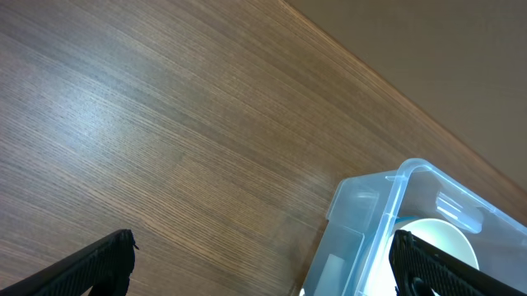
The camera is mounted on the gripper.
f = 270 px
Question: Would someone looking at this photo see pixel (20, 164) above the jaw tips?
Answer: Yes

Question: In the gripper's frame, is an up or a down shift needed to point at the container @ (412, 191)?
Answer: Down

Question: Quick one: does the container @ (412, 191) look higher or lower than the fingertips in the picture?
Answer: Higher

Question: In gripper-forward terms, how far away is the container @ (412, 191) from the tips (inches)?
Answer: 8.2 in

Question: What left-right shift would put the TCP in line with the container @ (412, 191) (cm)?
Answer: Right by 18.9 cm

